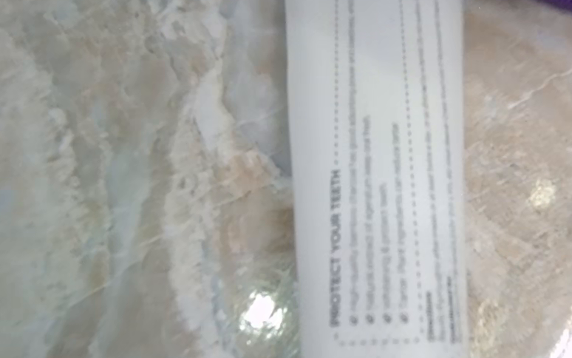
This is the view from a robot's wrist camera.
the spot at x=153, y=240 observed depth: 115 mm
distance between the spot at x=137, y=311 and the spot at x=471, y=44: 95 mm
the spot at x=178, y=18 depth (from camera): 127 mm
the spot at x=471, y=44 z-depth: 118 mm
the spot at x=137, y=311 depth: 112 mm
